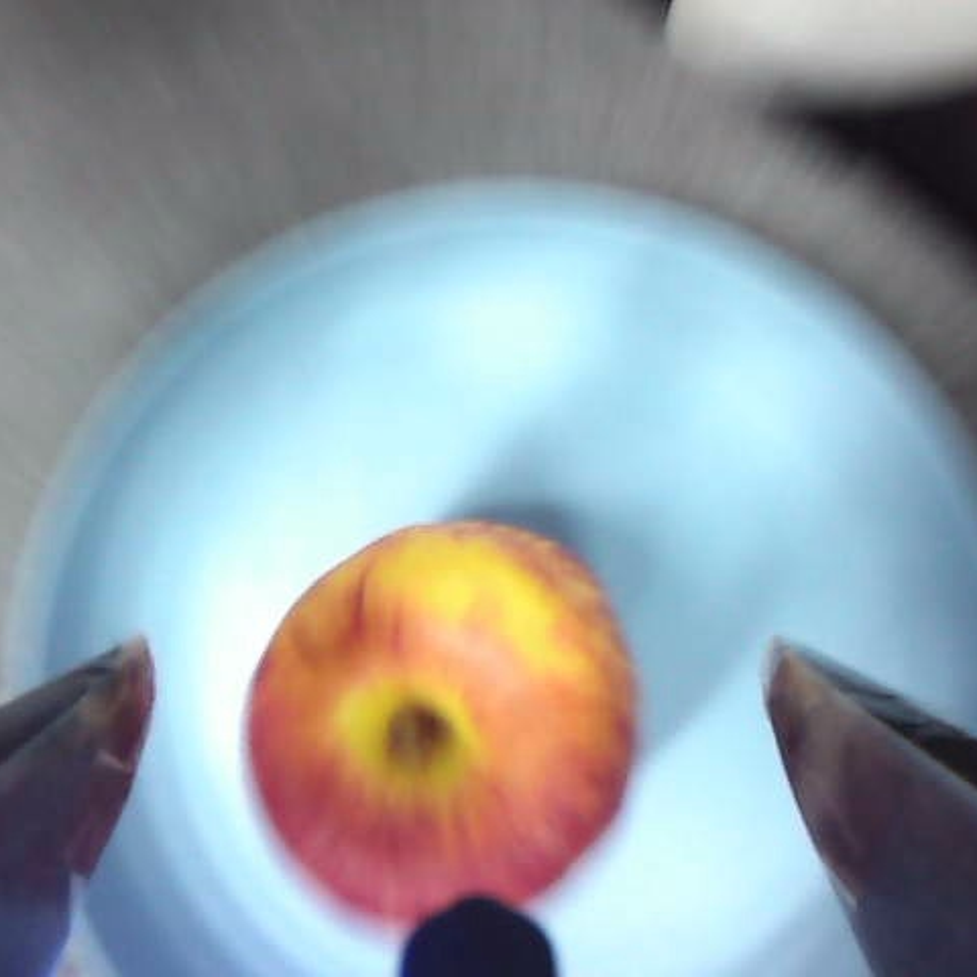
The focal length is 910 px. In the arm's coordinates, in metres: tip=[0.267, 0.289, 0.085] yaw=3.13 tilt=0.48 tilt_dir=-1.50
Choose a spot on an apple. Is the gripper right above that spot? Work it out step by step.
Apple: pixel (438, 713)
Going straight down, the gripper lands at: (463, 662)
Offset right in the picture: about -0.004 m
Offset up in the picture: about -0.007 m
Picture right, in the arm's axes = (cos(yaw), sin(yaw)) = (cos(3.13), sin(3.13)) = (-1.000, 0.012)
Picture up, in the arm's axes = (-sin(yaw), cos(yaw)) = (-0.012, -1.000)
Move = offset right * picture right + offset up * picture up = -0.004 * (-1.000, 0.012) + (-0.007) * (-0.012, -1.000) = (0.004, 0.007) m
New position = tip + move = (0.267, 0.289) + (0.004, 0.007) = (0.271, 0.296) m
Distance to move = sqrt(0.004^2 + 0.007^2) = 0.008 m
Lined up (within 0.02 m)? 0.008 < 0.02, so yes
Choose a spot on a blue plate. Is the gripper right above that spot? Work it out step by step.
Blue plate: pixel (774, 469)
Going straight down, the gripper lands at: (463, 662)
Offset right in the picture: about 0.066 m
Offset up in the picture: about 0.038 m
Picture right, in the arm's axes = (cos(yaw), sin(yaw)) = (cos(3.13), sin(3.13)) = (-1.000, 0.012)
Picture up, in the arm's axes = (-sin(yaw), cos(yaw)) = (-0.012, -1.000)
Move = offset right * picture right + offset up * picture up = 0.066 * (-1.000, 0.012) + 0.038 * (-0.012, -1.000) = (-0.066, -0.037) m
New position = tip + move = (0.267, 0.289) + (-0.066, -0.037) = (0.201, 0.252) m
Distance to move = sqrt((-0.066)^2 + (-0.037)^2) = 0.076 m
Lined up (within 0.02 m)? 0.076 >= 0.02, so no
